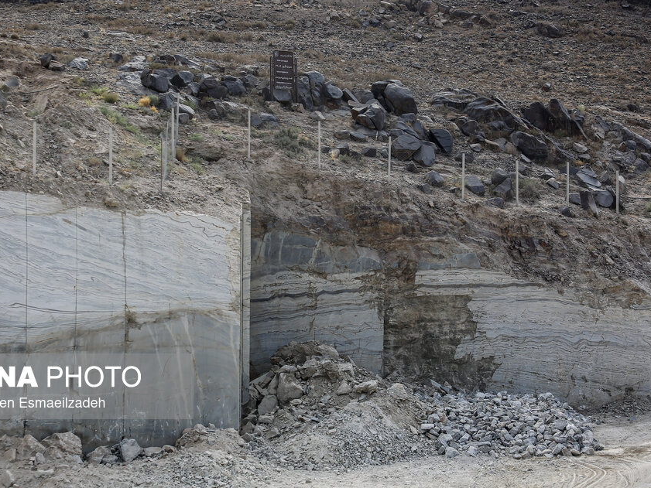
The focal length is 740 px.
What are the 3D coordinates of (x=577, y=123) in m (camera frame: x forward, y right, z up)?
(24.76, 8.36, 4.00)

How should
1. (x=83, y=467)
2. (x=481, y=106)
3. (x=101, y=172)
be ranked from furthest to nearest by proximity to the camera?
(x=481, y=106) > (x=101, y=172) > (x=83, y=467)

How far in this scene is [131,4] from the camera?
34553 millimetres

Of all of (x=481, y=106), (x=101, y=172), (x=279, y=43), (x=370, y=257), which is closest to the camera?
(x=101, y=172)

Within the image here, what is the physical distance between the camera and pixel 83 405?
1260cm

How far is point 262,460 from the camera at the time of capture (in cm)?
1282

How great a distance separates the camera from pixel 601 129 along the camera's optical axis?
25544mm

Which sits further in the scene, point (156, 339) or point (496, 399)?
point (496, 399)

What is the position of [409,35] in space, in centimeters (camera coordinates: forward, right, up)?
(3495, 393, 979)

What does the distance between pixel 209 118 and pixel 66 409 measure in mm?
9534

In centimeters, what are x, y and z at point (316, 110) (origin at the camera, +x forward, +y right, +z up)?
(2196, -28, 394)

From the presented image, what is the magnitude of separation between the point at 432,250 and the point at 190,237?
6032mm

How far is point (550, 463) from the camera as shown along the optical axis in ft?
43.2

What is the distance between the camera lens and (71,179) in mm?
13796

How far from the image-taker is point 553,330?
17.4m

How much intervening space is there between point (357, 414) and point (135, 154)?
7.19 metres

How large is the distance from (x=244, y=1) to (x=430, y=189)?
71.5 ft

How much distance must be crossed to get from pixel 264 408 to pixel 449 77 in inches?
763

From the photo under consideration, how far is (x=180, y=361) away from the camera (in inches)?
525

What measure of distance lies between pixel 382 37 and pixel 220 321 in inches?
941

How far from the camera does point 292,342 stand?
16.0 meters

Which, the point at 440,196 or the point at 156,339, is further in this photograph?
the point at 440,196

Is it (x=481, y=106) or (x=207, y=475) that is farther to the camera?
(x=481, y=106)
